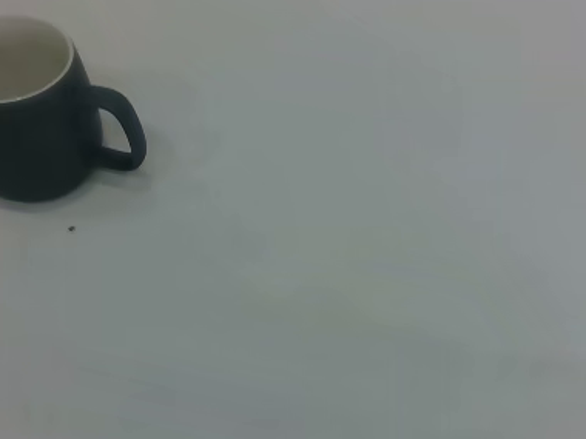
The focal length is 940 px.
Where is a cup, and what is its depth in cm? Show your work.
Position in the image: (20, 108)
Opposite edges: (2, 18), (69, 193)
Size in pixels = √((69 - 2)² + (193 - 18)²) = 187 px
Actual size ≈ 10.9 cm
Distance = focal length · actual size / size in pixels = 940 · 10.9 / 187 = 54.8 cm
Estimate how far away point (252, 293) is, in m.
0.56
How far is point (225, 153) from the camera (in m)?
0.61
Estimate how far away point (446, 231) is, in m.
0.57
